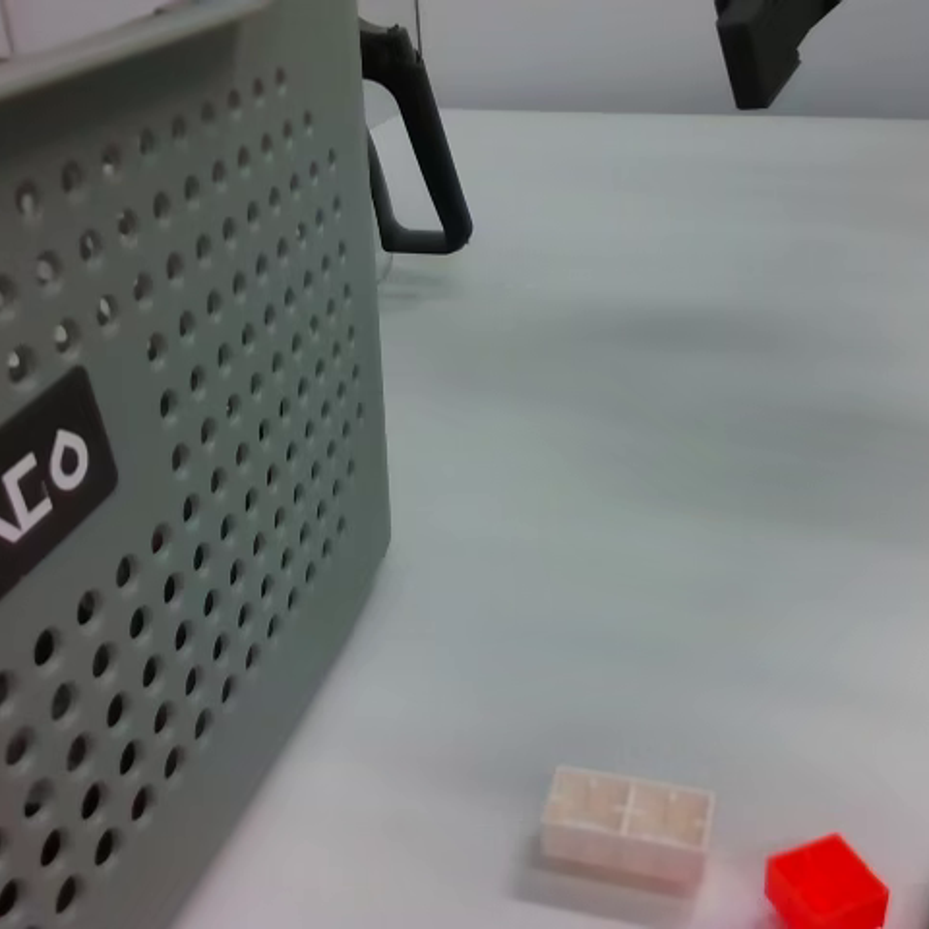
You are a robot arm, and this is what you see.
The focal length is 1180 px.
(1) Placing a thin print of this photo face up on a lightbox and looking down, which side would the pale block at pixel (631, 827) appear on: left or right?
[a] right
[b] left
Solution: a
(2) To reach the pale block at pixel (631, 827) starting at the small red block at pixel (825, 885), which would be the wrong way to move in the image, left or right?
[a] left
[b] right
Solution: b
